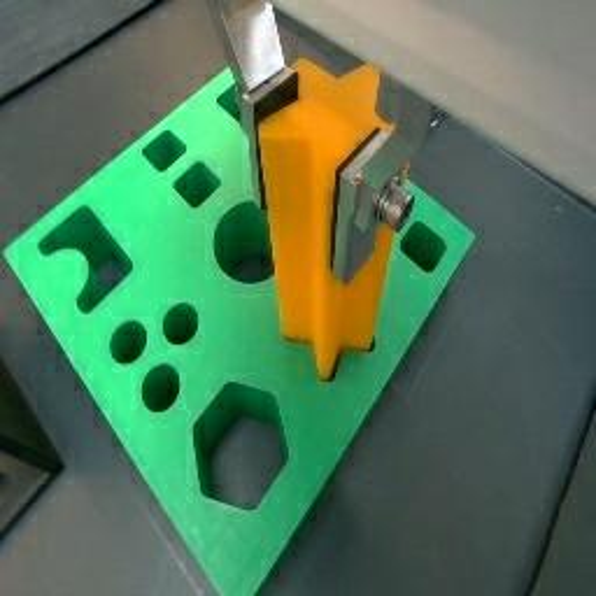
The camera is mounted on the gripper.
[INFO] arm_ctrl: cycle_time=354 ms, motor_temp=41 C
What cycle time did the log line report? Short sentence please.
The logged cycle time is 354 ms.

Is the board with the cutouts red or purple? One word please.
Green

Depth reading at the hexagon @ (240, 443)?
It's 24.8 centimeters away.

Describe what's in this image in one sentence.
A two-jaw metal gripper holds an orange star-shaped block at a green board with variously shaped holes, on a dark grey surface.

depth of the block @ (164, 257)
Close to 24.5 centimeters.

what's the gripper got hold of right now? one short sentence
It's holding an orange star-shaped block.

